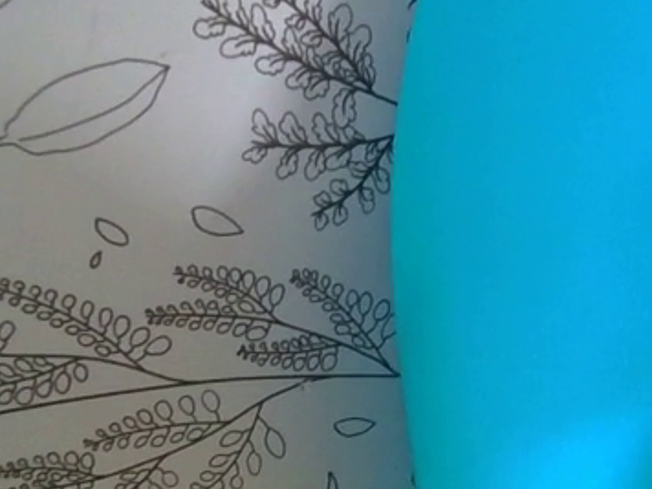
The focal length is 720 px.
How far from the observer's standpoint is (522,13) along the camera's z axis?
0.11 meters

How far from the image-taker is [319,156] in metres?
0.10

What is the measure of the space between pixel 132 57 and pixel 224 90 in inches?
0.46

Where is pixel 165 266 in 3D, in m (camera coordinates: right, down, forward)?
(-0.021, 0.003, 0.098)

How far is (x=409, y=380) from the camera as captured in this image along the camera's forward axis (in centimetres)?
10.9

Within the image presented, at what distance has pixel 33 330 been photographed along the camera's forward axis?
9.3cm

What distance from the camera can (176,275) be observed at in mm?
98

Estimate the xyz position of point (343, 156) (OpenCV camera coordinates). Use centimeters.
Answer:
(0.3, -1.2, 10.5)

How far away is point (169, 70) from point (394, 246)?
0.128 ft

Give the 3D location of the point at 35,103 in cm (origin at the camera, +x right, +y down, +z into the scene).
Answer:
(-3.4, -1.7, 9.2)

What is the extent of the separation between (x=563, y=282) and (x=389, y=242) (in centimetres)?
3.1

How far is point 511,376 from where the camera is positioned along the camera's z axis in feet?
0.37

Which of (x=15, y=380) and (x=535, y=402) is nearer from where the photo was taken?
(x=15, y=380)

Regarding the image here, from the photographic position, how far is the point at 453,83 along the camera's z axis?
0.11 meters

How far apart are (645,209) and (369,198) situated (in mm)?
50

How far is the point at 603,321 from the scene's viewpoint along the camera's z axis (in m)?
0.12

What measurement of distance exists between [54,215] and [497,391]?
0.07 metres

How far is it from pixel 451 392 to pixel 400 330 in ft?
0.04

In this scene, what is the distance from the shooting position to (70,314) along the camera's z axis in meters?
0.09
